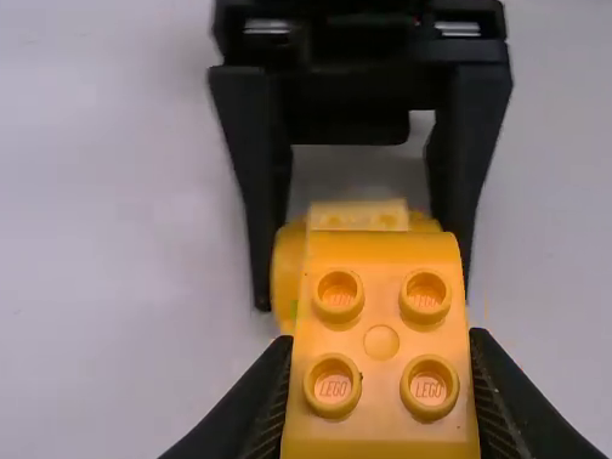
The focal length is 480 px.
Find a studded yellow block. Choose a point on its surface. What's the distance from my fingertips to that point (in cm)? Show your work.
Where the fingertips would meet: pixel (380, 360), depth ≈ 9.5 cm
Studded yellow block: pixel (366, 273), depth ≈ 9.3 cm
Forward = object depth − fingertip depth = 9.3 − 9.5 = -0.2 cm
Right of the fingertips ≈ -0.3 cm
Down from the fingertips ≈ -1.8 cm
Straight-line distance = √(forward² + right² + down²) = √((-0.2)² + (-0.3)² + (-1.8)²) = 1.8 cm
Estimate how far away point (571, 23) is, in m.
0.319
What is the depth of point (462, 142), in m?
0.157
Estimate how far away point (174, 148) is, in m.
0.227
